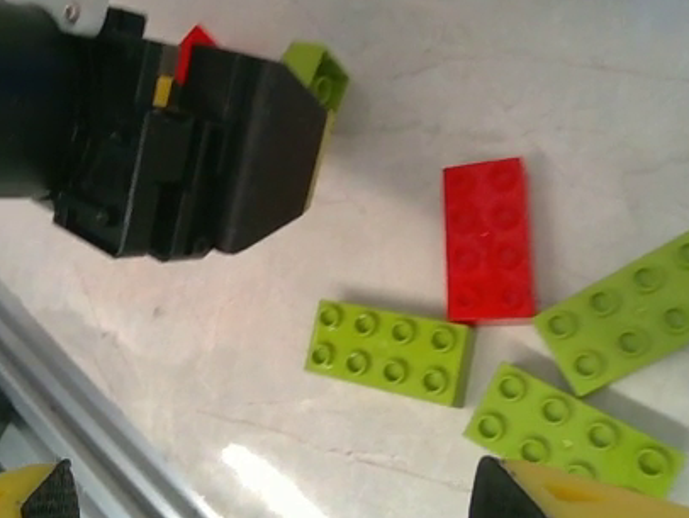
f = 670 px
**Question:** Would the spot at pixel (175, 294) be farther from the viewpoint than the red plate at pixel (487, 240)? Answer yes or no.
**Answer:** Yes.

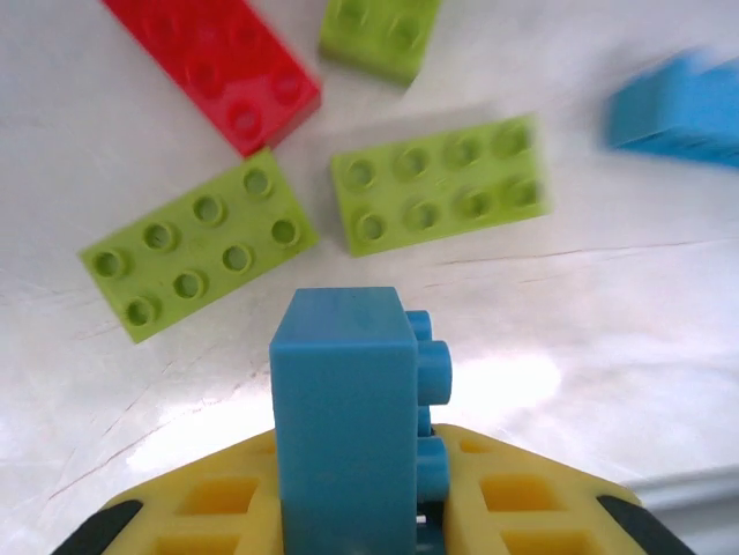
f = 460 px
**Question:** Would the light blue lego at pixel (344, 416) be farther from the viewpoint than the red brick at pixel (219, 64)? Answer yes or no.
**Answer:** No.

